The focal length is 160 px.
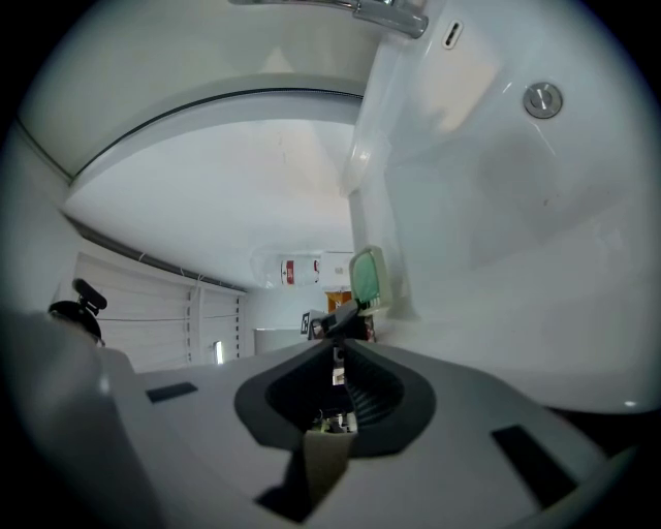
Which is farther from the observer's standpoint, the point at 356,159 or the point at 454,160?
the point at 356,159

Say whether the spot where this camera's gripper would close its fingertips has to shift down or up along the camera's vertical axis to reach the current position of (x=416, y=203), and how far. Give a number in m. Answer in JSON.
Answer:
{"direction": "up", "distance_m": 0.170}

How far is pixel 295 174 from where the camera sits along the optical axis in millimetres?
464

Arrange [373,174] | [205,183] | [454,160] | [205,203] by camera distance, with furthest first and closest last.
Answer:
[205,203] > [205,183] > [373,174] > [454,160]

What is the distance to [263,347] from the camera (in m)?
3.876

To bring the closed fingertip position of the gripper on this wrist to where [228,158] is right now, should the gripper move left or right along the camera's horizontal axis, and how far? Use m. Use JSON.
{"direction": "left", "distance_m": 0.309}

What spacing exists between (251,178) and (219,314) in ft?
11.797

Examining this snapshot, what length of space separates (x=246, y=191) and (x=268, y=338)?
173.74 inches

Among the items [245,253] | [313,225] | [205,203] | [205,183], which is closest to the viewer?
[205,183]

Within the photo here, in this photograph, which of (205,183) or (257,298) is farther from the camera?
(257,298)

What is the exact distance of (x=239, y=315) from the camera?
378.9 centimetres

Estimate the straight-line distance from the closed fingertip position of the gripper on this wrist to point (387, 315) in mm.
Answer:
233

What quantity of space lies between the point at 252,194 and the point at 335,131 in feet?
1.303

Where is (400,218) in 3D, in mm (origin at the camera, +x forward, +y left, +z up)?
(276, -126, 86)

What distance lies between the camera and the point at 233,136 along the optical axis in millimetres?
294

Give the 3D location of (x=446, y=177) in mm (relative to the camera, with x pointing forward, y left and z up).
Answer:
(237, -217, 167)

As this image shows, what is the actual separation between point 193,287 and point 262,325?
2.186 meters

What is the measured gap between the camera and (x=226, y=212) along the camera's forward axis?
630 mm

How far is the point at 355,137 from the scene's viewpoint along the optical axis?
0.328 m

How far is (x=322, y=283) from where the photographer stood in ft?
4.174

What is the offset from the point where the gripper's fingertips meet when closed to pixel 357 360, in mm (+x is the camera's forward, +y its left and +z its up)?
(-23, -21, -5)

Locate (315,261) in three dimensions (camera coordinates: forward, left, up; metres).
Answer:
(1.347, 0.165, 0.015)

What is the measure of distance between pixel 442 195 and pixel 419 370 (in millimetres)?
303

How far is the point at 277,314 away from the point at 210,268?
250.7cm

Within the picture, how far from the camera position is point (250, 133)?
29.8cm

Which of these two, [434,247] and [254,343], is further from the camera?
[254,343]

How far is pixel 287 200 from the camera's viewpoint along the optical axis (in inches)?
23.82
